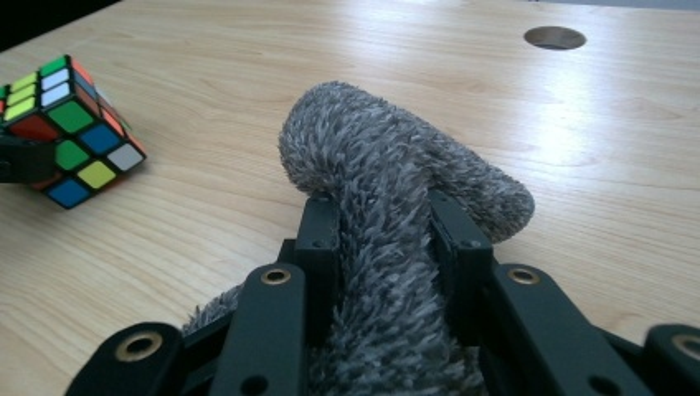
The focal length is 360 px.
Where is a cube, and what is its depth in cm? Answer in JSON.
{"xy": [71, 132], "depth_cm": 19.3}
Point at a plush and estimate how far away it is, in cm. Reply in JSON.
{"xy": [388, 165], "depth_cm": 9.0}
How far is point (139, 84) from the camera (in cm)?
32.2
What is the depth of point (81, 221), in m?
0.209
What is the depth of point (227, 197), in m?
0.212
